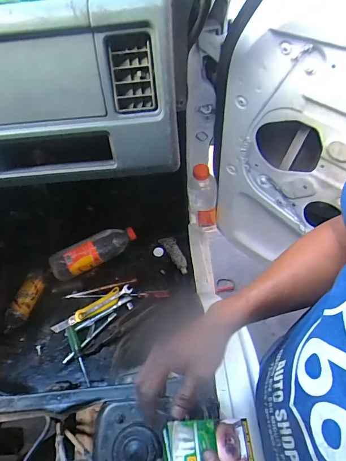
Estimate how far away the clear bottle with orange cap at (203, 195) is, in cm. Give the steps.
Edges: (202, 163), (202, 228)
True size: about 17.2 cm
Size in the image = 228 - 163 = 65 px
Focal length: about 340 px
Distance from the camera = focal length * true size / size in the image = 340 * 17.2 / 65 = 90.0 cm
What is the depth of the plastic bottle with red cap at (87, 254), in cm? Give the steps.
Edges: (51, 271), (134, 232)
True size: about 26.4 cm
Size in the image = sqrt((134 - 51)^2 + (271 - 232)^2) = 92 px
Distance from the camera = focal length * true size / size in the image = 340 * 26.4 / 92 = 97.6 cm
